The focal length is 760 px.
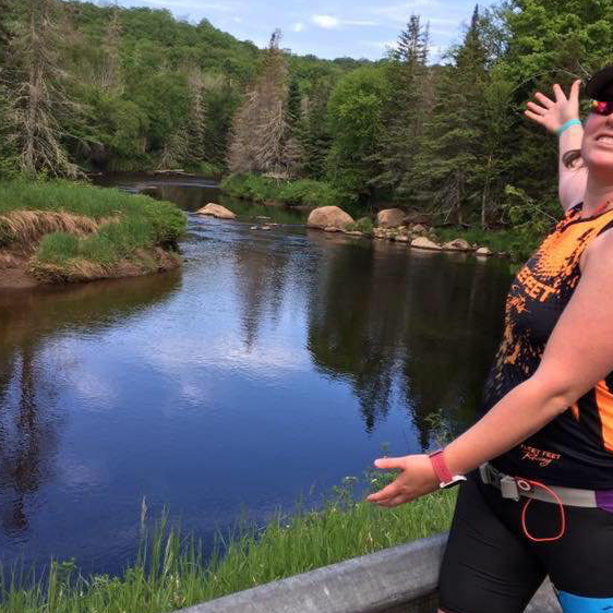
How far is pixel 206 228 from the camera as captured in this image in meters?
33.8

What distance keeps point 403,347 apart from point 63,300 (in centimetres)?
785

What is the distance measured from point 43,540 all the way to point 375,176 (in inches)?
1825

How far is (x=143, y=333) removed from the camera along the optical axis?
1560cm

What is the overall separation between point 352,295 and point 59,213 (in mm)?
8321

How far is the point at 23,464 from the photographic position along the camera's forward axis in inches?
373

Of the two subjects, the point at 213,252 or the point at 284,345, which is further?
the point at 213,252

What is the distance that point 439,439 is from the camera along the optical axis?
34.1 ft

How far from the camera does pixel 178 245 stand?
26235 mm

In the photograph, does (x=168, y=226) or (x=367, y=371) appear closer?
(x=367, y=371)

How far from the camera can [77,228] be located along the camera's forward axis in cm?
2100

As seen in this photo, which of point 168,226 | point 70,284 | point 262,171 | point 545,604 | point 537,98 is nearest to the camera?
point 545,604

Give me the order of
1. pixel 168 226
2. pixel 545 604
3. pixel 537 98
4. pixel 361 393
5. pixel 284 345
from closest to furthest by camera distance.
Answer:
pixel 545 604, pixel 537 98, pixel 361 393, pixel 284 345, pixel 168 226

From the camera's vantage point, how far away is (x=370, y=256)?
101 ft

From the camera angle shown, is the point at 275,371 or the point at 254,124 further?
the point at 254,124

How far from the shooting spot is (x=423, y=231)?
4016 cm

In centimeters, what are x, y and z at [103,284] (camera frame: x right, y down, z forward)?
(-522, -57, 1969)

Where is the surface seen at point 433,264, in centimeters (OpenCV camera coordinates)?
(506, -167, 3017)

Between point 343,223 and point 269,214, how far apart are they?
664 cm

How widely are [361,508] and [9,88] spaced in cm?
3242

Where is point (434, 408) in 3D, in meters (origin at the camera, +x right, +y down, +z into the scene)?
(2.19, 1.74, 12.85)

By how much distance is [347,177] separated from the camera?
54323 millimetres

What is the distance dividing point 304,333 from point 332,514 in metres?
12.4
